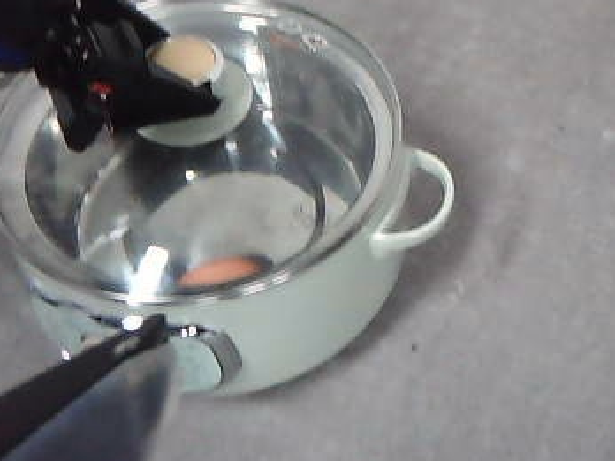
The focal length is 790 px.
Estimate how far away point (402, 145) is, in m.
0.482
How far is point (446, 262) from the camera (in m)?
0.584
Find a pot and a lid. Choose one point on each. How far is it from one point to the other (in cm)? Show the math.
Pot: at (257, 235), depth ≈ 55.4 cm
Lid: at (142, 218), depth ≈ 55.9 cm
Difference across the image ≈ 8.2 cm
Depth difference = 55.9 − 55.4 = 0.5 cm
Distance = √(difference across the image² + depth difference²) = √(8.2² + 0.5²) = 8.2 cm
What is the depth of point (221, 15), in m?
0.538
